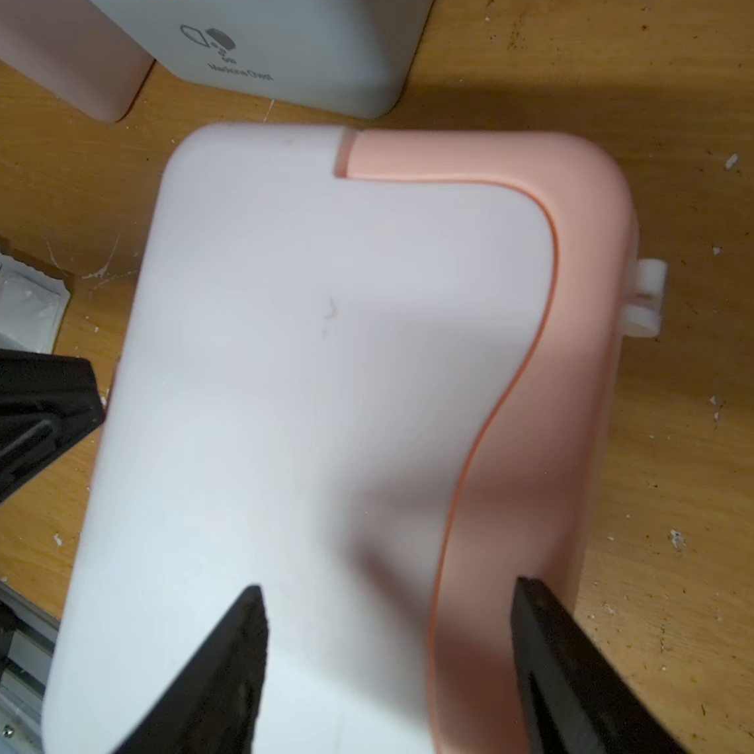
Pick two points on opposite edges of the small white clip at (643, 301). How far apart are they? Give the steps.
True size ≈ 1.9 cm
Opposite edges: (639, 337), (649, 259)
Size in the image = sqrt((649 - 639)^2 + (337 - 259)^2) = 79 px
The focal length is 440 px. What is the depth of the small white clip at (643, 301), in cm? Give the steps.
Depth = focal length * true size / size in the image = 440 * 1.9 / 79 = 10.6 cm
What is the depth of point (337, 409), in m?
0.119
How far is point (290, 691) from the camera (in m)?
0.115
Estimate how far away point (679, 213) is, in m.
0.237
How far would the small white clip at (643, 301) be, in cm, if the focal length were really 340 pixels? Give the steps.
Depth = focal length * true size / size in the image = 340 * 1.9 / 79 = 8.2 cm
